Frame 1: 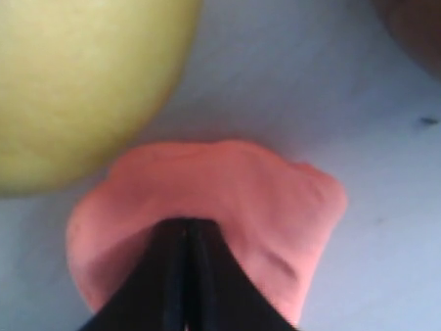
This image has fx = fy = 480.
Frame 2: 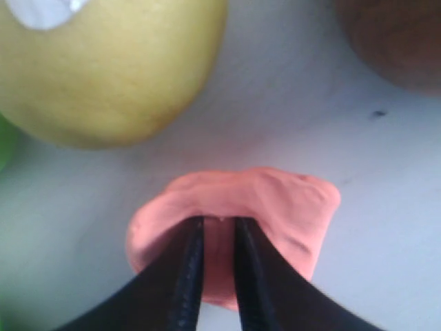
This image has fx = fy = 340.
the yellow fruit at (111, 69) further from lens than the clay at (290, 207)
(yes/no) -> no
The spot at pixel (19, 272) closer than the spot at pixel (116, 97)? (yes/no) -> no
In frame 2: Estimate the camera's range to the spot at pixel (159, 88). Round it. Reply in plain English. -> Around 0.08 meters.
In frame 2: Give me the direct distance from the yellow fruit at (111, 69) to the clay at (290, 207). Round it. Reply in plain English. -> The distance is about 0.07 meters.
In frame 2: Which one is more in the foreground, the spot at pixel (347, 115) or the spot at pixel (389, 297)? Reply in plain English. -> Pretty sure it's the spot at pixel (347, 115).
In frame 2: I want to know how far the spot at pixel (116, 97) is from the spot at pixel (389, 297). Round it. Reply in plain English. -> approx 0.15 meters
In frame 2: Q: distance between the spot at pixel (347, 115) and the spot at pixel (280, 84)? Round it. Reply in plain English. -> roughly 0.03 meters
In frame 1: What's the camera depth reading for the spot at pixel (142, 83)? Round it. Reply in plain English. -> About 0.06 meters from the camera.
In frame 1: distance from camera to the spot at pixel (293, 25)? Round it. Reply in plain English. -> Approximately 0.11 meters.
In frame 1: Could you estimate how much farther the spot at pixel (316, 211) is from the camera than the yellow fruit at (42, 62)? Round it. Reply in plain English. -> Roughly 0.07 meters.
